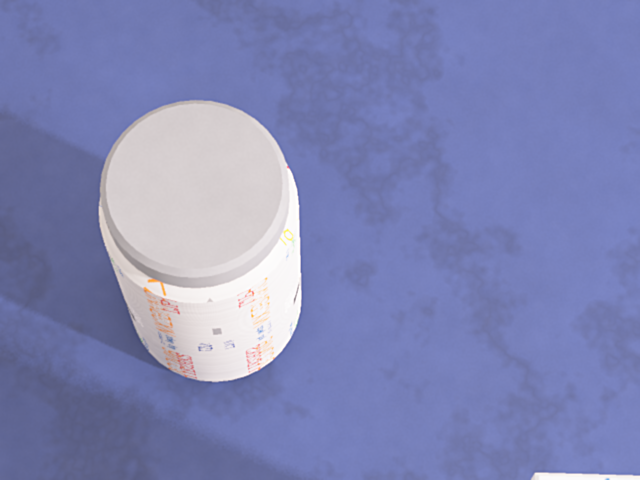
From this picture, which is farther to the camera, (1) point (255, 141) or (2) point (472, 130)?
(2) point (472, 130)

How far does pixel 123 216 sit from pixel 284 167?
0.166 ft

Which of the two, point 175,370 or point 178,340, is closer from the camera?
point 178,340

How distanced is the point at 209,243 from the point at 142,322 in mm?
77

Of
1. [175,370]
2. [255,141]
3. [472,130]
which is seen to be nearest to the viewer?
[255,141]

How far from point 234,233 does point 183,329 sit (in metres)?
0.057

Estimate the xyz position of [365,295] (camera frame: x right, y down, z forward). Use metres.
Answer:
(0.017, 0.020, 0.638)

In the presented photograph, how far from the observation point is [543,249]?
64.4 centimetres

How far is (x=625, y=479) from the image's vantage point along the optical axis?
367 mm

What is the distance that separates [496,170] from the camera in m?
0.654

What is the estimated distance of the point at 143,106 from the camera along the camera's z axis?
66.3 cm

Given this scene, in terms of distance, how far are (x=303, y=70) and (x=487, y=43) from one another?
72 millimetres

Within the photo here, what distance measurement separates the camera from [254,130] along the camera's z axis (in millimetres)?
526

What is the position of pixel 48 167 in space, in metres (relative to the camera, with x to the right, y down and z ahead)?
(-0.103, -0.027, 0.654)

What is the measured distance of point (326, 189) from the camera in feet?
2.138

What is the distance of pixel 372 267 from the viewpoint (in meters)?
0.642

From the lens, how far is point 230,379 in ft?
2.037
